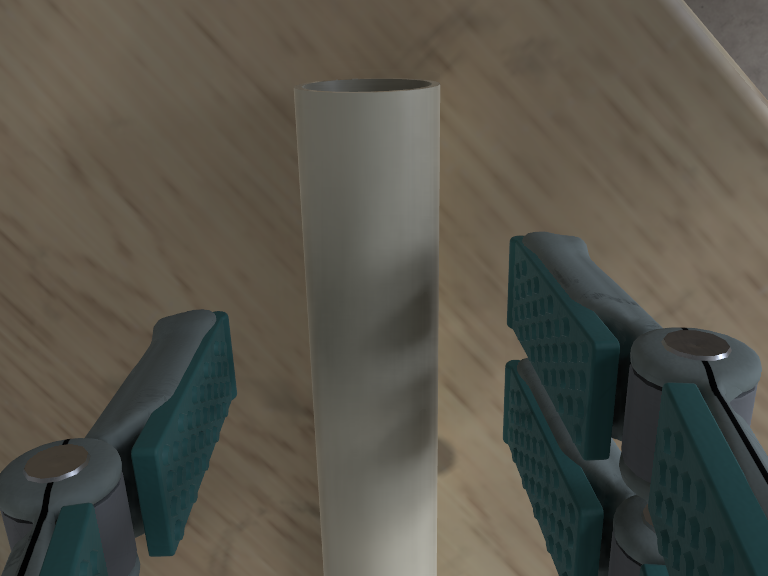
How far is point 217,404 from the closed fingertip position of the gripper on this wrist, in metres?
0.028

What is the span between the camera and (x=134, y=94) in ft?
0.540

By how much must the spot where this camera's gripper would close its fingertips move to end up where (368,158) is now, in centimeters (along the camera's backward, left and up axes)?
(-0.3, 0.1, 4.1)

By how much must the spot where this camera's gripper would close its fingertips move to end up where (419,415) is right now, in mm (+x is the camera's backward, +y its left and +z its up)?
(-25, -10, -9)

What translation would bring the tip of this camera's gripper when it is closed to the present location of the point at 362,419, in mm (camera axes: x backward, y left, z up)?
(-22, 2, -9)

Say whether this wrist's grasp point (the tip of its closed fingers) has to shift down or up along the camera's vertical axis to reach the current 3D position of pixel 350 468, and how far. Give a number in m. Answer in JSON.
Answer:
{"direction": "down", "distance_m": 0.021}

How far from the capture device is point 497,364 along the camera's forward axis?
17.1cm

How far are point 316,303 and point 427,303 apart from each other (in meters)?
0.022

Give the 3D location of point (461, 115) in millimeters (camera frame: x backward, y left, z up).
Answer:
(-153, -16, 36)

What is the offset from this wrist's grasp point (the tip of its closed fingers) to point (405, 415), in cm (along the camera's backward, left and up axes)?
(-2.3, -0.7, -0.9)

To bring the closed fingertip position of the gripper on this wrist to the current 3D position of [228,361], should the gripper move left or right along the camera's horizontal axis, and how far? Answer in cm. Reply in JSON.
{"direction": "left", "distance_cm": 2.8}

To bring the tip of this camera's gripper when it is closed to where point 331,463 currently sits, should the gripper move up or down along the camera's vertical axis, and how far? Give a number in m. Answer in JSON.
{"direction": "down", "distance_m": 0.020}

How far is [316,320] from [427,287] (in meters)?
0.024

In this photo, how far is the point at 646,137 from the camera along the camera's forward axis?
14.7cm

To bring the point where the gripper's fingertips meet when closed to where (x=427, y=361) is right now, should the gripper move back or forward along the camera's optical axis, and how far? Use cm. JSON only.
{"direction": "forward", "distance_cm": 2.3}

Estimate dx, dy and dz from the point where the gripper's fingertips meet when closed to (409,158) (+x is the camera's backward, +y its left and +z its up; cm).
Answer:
(-0.5, -0.7, 4.1)

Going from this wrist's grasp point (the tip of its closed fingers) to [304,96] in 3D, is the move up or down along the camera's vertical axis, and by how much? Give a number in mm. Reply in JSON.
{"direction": "up", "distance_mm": 53}

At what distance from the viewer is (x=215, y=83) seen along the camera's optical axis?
16.0cm

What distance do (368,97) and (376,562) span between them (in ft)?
0.332

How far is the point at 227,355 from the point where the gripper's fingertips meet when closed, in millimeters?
31
